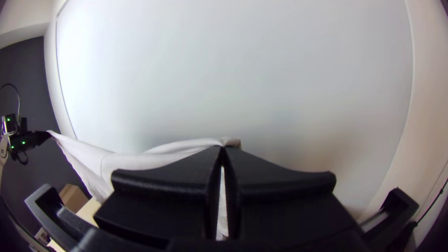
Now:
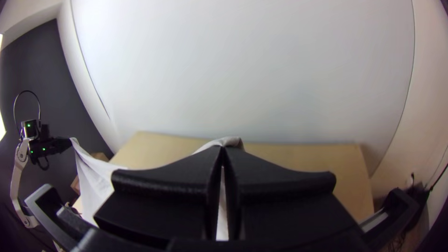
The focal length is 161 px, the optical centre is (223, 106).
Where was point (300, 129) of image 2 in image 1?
hidden
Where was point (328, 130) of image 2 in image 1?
hidden
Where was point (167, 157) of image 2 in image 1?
hidden
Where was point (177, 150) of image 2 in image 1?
hidden
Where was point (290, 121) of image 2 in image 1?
hidden
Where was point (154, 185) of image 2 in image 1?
on the gripper
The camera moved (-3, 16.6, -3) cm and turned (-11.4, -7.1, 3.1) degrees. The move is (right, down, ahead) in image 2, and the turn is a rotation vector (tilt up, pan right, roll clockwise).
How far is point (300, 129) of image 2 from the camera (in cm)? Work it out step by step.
Same point in image 1: hidden, so can't triangulate
Estimated depth ≈ 57.2 cm
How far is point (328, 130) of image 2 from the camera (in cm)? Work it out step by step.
Same point in image 1: hidden, so can't triangulate
Estimated depth ≈ 53.5 cm
